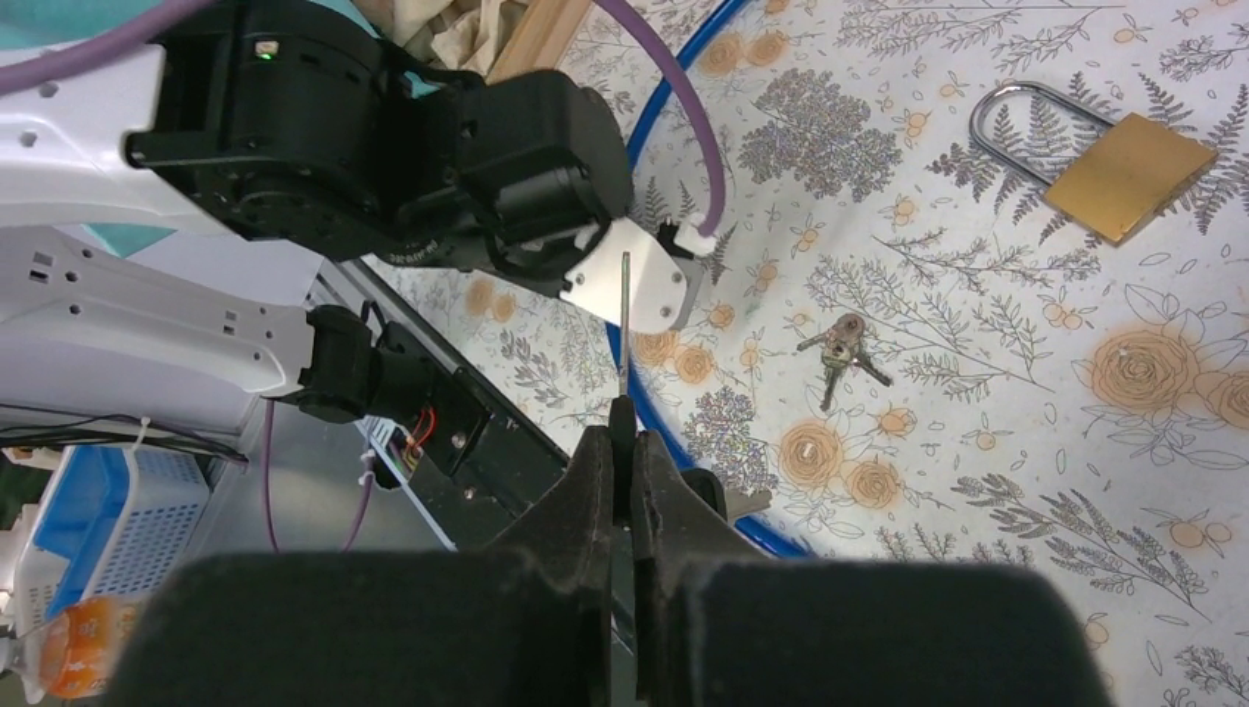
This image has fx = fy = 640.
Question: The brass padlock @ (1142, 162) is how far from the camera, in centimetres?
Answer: Approximately 31.4 cm.

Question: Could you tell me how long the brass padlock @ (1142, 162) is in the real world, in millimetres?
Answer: Looks like 118 mm.

